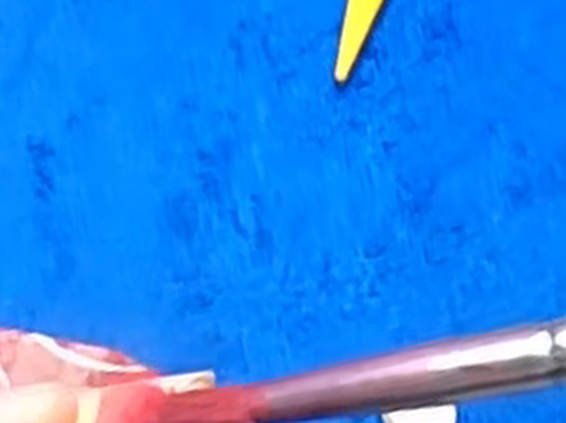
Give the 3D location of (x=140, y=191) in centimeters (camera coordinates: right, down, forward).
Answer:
(-2.6, -0.4, 24.8)

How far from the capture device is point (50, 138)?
0.252 m

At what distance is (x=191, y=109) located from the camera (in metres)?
0.256

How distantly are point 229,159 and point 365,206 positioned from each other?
0.026 metres

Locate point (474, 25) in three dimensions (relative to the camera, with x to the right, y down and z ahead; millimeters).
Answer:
(37, -36, 267)

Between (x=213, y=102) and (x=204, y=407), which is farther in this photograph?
(x=213, y=102)

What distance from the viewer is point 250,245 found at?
0.802ft

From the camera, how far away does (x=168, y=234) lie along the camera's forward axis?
0.804 feet

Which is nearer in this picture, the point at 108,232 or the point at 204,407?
the point at 204,407

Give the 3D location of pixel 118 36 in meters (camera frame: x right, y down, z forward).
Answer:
(-0.031, -0.033, 0.262)

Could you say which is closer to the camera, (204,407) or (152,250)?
(204,407)

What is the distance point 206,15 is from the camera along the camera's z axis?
266 mm

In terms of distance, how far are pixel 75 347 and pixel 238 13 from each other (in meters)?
0.074

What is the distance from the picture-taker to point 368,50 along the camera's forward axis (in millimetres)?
262

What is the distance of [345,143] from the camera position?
25.4 centimetres

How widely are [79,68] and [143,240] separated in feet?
0.123

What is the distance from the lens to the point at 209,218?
0.247 m

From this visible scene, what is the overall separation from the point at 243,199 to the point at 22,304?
43 mm

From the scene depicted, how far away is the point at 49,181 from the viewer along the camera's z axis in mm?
249

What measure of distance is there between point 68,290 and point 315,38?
0.068 m
